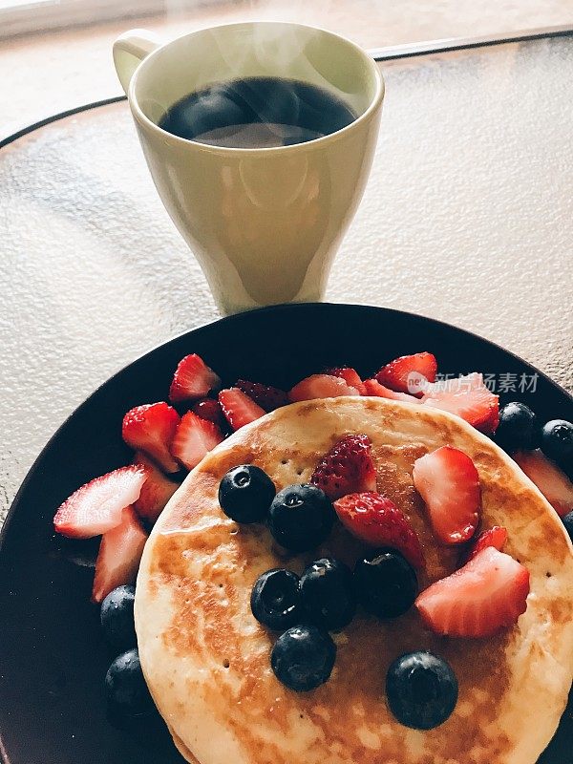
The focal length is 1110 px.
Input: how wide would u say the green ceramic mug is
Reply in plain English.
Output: About 9.6 cm across.
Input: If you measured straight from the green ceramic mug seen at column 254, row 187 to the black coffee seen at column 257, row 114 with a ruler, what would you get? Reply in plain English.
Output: They're about 4.9 cm apart.
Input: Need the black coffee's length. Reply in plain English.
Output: Maybe 6.6 cm.
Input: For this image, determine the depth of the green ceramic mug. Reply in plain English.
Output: Approximately 35.5 cm.
